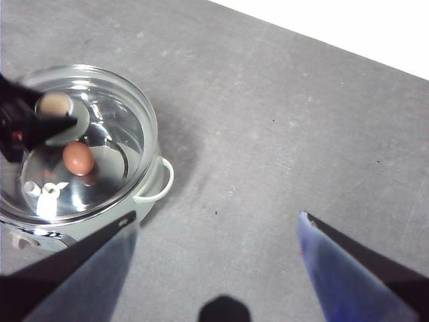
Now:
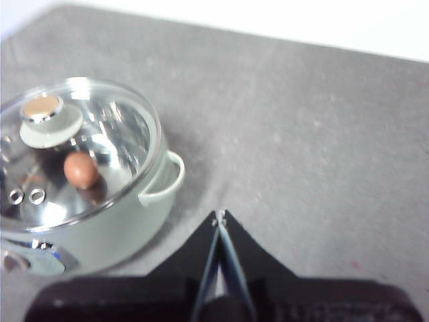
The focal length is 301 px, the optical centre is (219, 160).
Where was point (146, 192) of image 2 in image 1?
[140, 193]
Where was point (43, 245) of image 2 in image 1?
[52, 234]
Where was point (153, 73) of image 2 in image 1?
[143, 49]
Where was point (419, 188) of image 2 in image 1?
[364, 194]
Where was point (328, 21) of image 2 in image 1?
[318, 16]
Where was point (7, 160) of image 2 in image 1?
hidden
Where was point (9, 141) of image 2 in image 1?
hidden
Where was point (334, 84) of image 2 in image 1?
[313, 83]
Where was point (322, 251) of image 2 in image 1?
[278, 240]
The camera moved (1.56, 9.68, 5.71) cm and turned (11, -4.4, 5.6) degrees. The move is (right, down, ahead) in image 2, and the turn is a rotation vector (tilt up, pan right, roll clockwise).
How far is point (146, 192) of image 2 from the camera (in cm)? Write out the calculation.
Match in image 1: (140, 193)
Lens distortion: small
Without the rotation = (140, 193) rotated by (-11, 4.4, -5.6) degrees = (168, 259)
Shift in y = 259 − 192 = 67 px
Pixels from centre = 259 − 160 = 99 px
Depth = (focal length × move down − pixels from centre × move ahead) ÷ shift = (301 × 9.68 − 99 × 5.71) ÷ 67 = (2913.68 − 565.29) ÷ 67 = 2348.39 ÷ 67 = 35.1 cm
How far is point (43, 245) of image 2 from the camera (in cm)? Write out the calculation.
Match in image 1: (52, 234)
Lens distortion: small
Without the rotation = (52, 234) rotated by (-11, 4.4, -5.6) degrees = (81, 311)
Shift in y = 311 − 245 = 66 px
Pixels from centre = 311 − 160 = 151 px
Depth = (focal length × move down − pixels from centre × move ahead) ÷ shift = (301 × 9.68 − 151 × 5.71) ÷ 66 = (2913.68 − 862.21) ÷ 66 = 2051.47 ÷ 66 = 31.1 cm
